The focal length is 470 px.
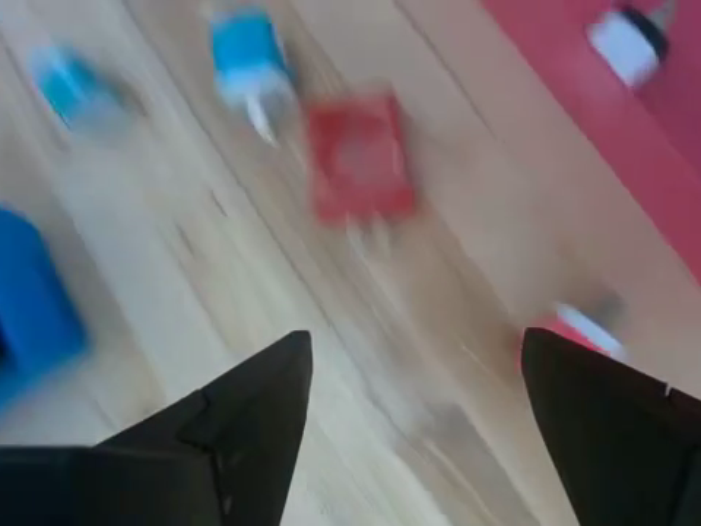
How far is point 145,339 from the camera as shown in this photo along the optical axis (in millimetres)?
263

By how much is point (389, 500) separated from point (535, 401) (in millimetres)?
153

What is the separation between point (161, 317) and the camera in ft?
0.86

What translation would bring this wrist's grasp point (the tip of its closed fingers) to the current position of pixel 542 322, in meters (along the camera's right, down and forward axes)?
(0.072, 0.007, 0.105)

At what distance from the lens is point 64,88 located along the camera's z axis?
254mm

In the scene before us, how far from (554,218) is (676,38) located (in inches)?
3.91

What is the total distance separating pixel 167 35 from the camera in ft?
0.91

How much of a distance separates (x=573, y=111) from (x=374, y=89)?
9.8 cm

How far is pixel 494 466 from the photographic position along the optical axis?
21.3cm

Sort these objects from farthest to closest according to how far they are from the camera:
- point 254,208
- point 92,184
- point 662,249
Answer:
point 92,184 > point 254,208 > point 662,249

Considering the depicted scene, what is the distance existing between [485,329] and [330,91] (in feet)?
0.47

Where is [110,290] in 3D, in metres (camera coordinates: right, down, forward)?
(-0.133, 0.015, 0.271)

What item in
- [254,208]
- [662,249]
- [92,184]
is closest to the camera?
[662,249]

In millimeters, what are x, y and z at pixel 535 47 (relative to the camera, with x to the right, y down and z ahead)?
(89, -104, 223)

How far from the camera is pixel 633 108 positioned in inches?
8.19

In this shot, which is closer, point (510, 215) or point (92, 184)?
point (510, 215)

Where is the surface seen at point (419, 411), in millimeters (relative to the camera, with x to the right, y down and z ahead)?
(33, 71, 223)

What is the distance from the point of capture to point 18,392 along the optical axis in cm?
24.3

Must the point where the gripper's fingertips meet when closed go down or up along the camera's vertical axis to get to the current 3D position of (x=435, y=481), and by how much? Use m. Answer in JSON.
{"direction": "down", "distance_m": 0.083}

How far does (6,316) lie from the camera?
0.22 m

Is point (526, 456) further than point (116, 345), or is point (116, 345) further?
point (116, 345)

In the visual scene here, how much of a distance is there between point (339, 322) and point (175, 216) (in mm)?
109

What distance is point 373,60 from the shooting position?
0.24 metres

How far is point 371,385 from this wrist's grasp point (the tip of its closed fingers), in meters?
0.13

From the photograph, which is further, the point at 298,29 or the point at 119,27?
the point at 119,27

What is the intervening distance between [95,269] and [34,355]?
0.06 m

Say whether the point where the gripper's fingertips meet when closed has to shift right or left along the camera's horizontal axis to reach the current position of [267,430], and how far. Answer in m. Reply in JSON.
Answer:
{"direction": "left", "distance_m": 0.030}
